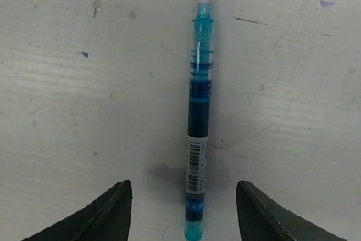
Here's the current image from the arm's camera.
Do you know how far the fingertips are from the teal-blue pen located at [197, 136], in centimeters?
1.7 centimeters

